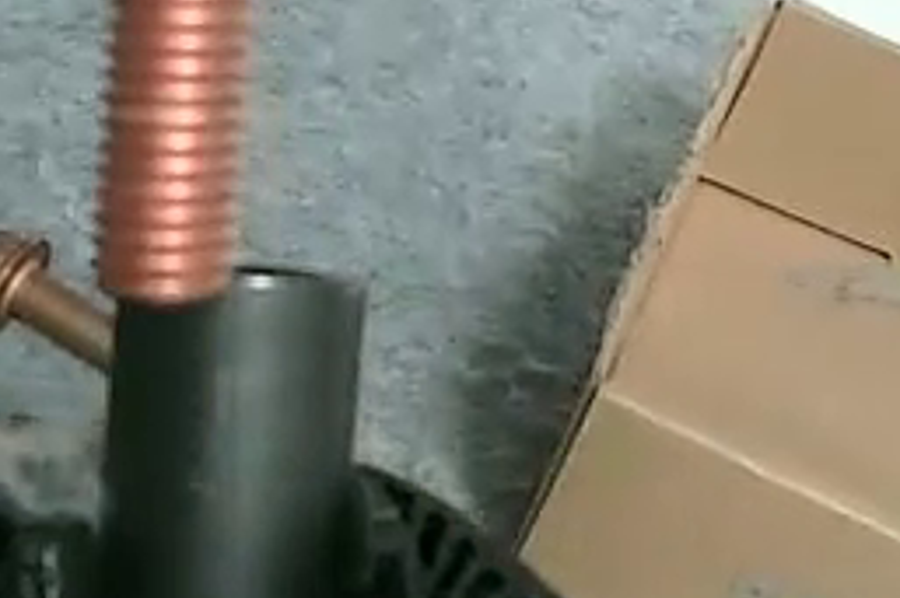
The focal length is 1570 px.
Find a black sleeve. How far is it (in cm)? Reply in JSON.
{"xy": [229, 522], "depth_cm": 10.6}
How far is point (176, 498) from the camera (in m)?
0.107
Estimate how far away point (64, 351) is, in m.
0.293
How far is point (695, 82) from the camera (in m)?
0.429
